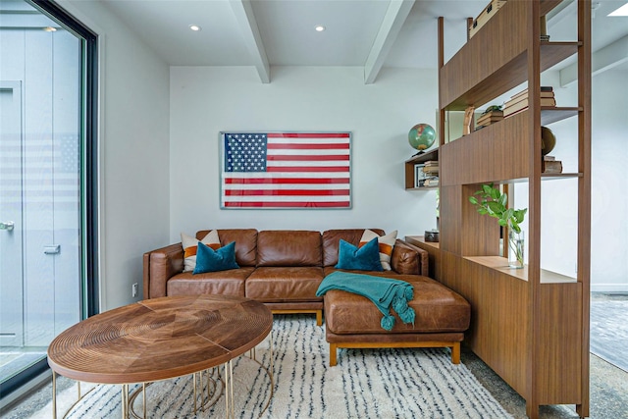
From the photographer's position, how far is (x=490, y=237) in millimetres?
2367

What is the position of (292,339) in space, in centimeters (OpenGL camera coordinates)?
(-18, -110, -257)

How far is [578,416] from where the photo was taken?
1631 mm

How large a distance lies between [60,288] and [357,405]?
2279mm

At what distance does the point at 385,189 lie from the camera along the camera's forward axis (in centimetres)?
388

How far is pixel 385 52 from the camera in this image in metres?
3.00

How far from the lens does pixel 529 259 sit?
5.28 feet

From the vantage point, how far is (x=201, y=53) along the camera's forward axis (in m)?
3.47

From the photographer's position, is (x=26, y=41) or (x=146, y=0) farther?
(x=146, y=0)

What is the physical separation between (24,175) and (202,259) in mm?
1484

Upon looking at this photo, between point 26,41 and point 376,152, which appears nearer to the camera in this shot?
point 26,41

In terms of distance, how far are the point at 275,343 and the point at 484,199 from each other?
2.05 m

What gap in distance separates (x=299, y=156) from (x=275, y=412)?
2813mm

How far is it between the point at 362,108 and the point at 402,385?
3084 millimetres

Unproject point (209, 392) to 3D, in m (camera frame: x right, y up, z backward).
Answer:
(-0.61, -1.07, -1.76)

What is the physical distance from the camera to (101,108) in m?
2.57

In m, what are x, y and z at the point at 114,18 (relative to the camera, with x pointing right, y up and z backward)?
(-1.80, 1.73, -2.74)

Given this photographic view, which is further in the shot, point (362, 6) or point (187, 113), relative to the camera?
point (187, 113)

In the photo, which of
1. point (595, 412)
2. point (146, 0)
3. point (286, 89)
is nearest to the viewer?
point (595, 412)

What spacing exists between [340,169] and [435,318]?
7.24 ft

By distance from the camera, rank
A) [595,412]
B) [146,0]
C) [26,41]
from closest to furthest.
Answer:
[595,412] < [26,41] < [146,0]

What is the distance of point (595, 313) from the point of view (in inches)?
125

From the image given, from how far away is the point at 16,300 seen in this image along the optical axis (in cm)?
195
